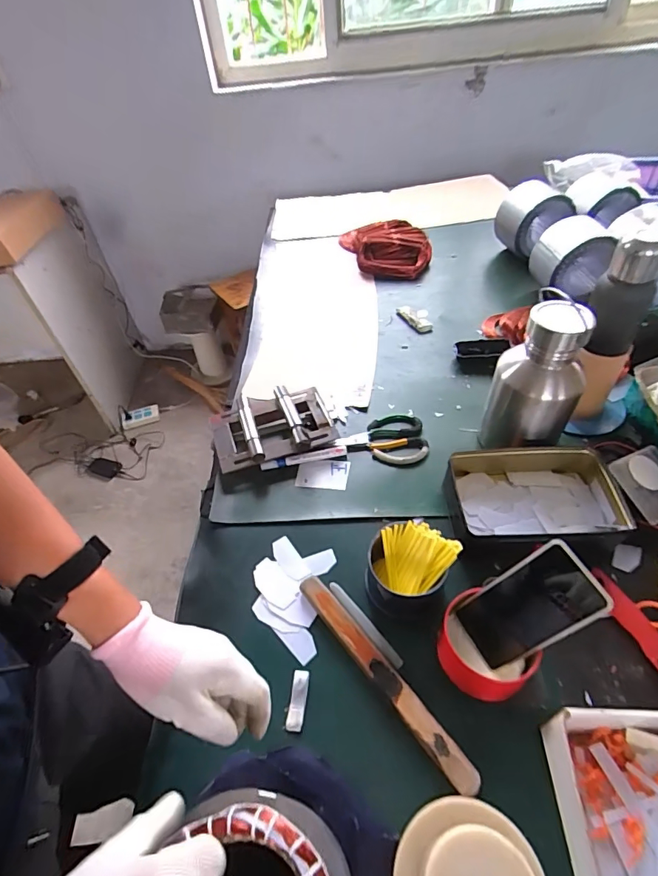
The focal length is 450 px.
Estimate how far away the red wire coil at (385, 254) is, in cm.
120.8
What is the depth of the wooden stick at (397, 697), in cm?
52.6
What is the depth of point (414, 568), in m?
0.531
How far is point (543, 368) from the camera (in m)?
0.617
